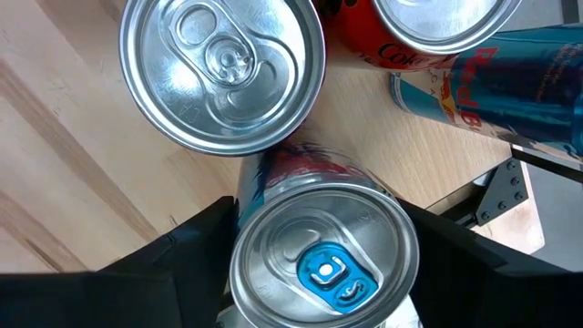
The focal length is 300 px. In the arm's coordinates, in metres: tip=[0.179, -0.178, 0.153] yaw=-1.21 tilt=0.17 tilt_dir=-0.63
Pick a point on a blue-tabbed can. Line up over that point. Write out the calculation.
Blue-tabbed can: at (321, 260)
Spot straight below the gripper: (318, 212)
Gap right in the picture ≈ -0.007 m
Gap up in the picture ≈ 0.001 m
Picture right, in the arm's axes = (cos(yaw), sin(yaw)) = (cos(-1.21), sin(-1.21)) = (0.353, -0.936)
Picture up, in the arm's axes = (-sin(yaw), cos(yaw)) = (0.936, 0.353)
Move = gap right · picture right + gap up · picture up = -0.007 · (0.353, -0.936) + 0.001 · (0.936, 0.353) = (-0.002, 0.007) m
Goal = tip + move = (0.179, -0.178) + (-0.002, 0.007) = (0.177, -0.171) m
Distance to move = √((-0.002)² + 0.007²) = 0.007 m
Already lined up (within 0.02 m)? 0.007 < 0.02, so yes
